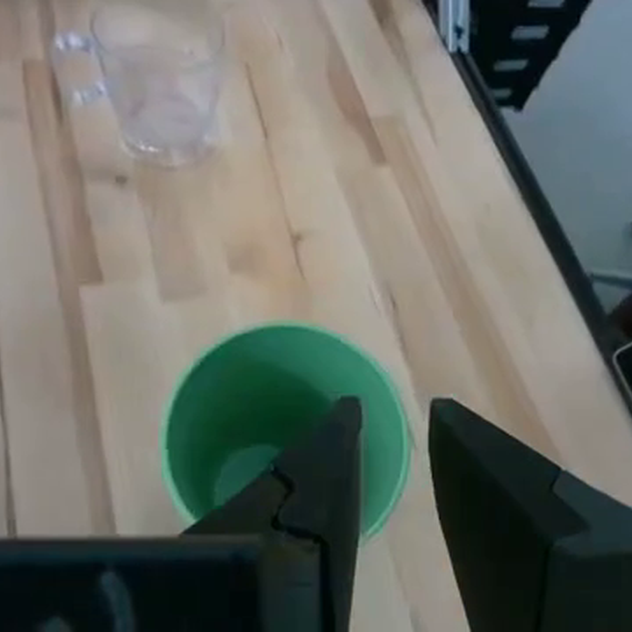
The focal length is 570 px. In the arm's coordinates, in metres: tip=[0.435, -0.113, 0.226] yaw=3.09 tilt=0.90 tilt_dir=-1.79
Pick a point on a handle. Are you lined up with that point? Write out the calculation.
Handle: at (69, 43)
Going straight down, the gripper lands at: (281, 570)
Error right in the image ≈ -0.182 m
Error up in the image ≈ 0.354 m
Image right, in the arm's axes = (cos(yaw), sin(yaw)) = (cos(3.09), sin(3.09)) = (-0.999, 0.052)
Image up, in the arm's axes = (-sin(yaw), cos(yaw)) = (-0.052, -0.999)
Move = error right × image right + error up × image up = -0.182 × (-0.999, 0.052) + 0.354 × (-0.052, -0.999) = (0.163, -0.363) m
New position = tip + move = (0.435, -0.113) + (0.163, -0.363) = (0.598, -0.476) m
Distance to move = √(0.163² + (-0.363)²) = 0.398 m
Lined up (within 0.02 m)? 0.398 ≥ 0.02, so no
